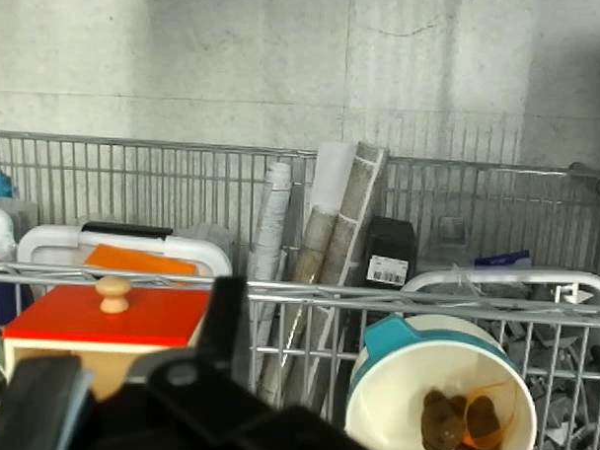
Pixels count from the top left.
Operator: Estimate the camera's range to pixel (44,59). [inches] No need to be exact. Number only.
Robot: 47
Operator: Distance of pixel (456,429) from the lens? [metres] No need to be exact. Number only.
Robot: 0.50
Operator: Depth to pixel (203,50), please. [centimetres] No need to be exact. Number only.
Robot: 118
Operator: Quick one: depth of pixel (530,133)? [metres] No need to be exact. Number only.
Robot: 1.17
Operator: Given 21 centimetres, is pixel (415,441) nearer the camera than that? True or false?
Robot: false
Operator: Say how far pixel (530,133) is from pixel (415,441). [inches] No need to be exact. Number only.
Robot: 30
